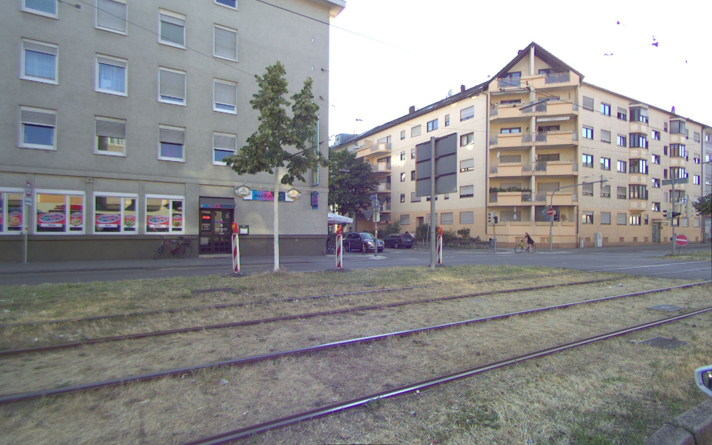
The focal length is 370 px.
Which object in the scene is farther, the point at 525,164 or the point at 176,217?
the point at 525,164

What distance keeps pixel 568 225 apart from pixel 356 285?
33668mm

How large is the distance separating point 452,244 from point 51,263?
30824 mm

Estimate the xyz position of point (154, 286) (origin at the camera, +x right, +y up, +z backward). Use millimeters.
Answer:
(-4357, -1261, -7802)

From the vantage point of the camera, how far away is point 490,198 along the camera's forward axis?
36421 millimetres

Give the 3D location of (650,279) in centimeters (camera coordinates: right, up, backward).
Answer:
(836, -150, -1045)

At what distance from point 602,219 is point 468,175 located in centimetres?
1470

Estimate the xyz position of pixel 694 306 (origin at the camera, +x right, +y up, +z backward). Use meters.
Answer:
(6.17, -1.43, -6.72)

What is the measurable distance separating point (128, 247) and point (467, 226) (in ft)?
105

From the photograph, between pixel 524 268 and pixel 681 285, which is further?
pixel 524 268

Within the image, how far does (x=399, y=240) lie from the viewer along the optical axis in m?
36.0

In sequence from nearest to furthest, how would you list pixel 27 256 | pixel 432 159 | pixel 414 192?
pixel 432 159, pixel 414 192, pixel 27 256

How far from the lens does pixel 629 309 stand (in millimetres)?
6595

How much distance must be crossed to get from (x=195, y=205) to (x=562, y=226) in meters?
32.3

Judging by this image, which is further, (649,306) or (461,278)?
(461,278)

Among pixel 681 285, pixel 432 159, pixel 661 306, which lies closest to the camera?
pixel 661 306

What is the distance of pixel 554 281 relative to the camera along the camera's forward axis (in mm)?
9351

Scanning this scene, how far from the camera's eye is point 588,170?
1471 inches

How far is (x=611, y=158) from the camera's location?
1554 inches

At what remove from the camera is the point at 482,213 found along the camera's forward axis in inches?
1502

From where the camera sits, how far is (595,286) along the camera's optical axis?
30.4 ft

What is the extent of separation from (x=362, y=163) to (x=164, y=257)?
111ft

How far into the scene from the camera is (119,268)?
43.7 ft
